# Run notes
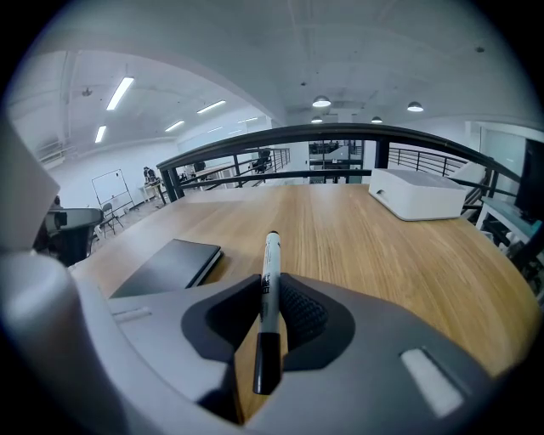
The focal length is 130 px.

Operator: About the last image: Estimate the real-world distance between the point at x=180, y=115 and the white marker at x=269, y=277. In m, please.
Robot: 6.35 meters
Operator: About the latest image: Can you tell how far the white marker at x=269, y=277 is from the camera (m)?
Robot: 0.11 meters
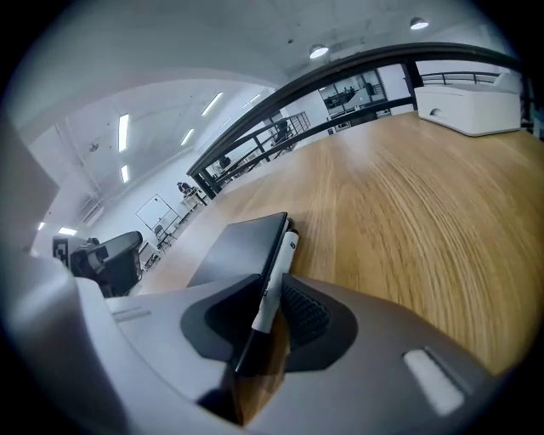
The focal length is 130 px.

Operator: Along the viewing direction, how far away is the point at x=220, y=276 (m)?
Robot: 0.15 meters
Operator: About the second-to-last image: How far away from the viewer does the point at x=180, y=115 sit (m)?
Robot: 3.66 meters
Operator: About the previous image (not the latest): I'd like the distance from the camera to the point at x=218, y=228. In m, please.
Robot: 0.30 meters
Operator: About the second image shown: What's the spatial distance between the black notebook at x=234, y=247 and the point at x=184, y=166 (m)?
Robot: 6.80 meters
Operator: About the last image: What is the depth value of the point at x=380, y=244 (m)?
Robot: 0.09 meters
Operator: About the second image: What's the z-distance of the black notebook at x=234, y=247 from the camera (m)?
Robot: 0.18 meters
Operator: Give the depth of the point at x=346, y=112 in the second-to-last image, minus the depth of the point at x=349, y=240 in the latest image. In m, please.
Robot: 4.32 meters
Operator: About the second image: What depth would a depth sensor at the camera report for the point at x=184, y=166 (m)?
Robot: 5.16 meters
